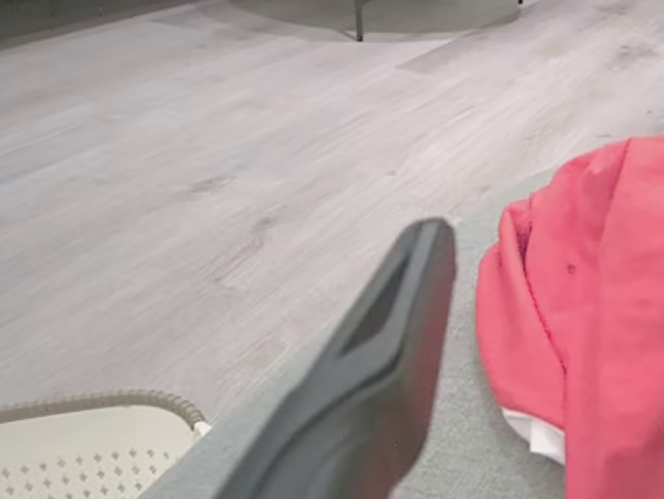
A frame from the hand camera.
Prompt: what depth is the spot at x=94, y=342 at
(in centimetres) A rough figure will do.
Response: 107 cm.

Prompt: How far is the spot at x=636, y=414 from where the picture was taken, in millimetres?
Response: 252 mm.

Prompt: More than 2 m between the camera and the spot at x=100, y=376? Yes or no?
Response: No.

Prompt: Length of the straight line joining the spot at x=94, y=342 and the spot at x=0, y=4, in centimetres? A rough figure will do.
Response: 166 cm.

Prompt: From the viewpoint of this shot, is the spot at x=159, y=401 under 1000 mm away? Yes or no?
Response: Yes.

